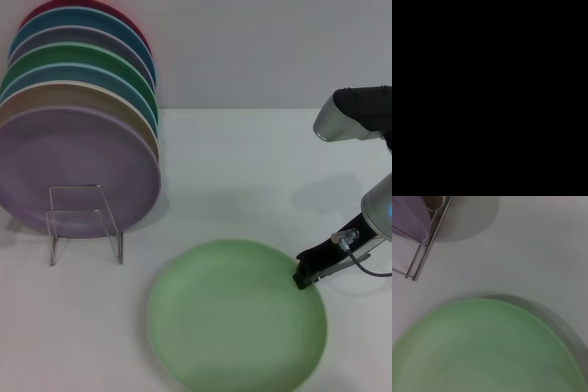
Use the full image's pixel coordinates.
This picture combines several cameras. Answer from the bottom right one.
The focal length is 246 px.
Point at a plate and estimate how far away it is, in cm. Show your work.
Pixel: (482, 351)
Edge pixels: (396, 343), (583, 343)
Apparent size = 583 - 396 = 187 px
Physical size ~ 17.6 cm
Depth = focal length * physical size / apparent size = 246 * 17.6 / 187 = 23.2 cm
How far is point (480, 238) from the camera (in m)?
0.253
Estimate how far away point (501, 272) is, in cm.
23.7
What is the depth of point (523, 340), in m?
0.211
